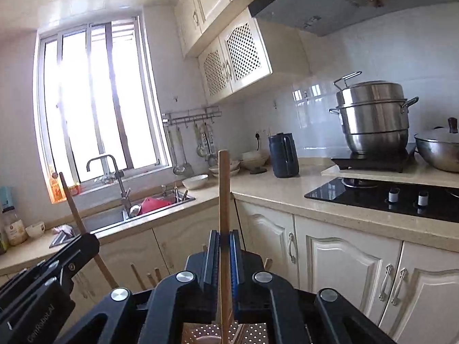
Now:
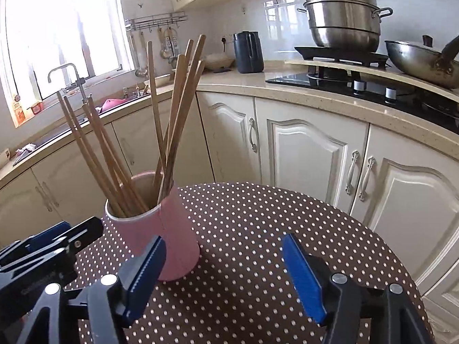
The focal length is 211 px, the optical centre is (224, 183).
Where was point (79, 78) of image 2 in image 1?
[117, 170]
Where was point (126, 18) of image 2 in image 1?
[163, 113]
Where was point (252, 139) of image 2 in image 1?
[291, 251]
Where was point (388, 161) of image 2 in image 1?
[419, 270]
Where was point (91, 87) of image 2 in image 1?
[129, 180]
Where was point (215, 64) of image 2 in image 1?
[251, 163]
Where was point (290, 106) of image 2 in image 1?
[328, 225]
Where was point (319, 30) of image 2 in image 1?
[353, 136]
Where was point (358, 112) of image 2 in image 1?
[392, 232]
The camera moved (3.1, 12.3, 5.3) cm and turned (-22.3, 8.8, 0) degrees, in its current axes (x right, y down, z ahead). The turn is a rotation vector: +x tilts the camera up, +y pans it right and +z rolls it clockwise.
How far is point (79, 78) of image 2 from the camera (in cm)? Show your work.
Match in image 1: (117, 170)
Lens distortion: too large to triangulate
Estimated depth ≈ 91.5 cm
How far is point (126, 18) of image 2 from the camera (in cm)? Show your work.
Match in image 1: (163, 113)
Lens distortion: too large to triangulate
Estimated depth ≈ 100.0 cm
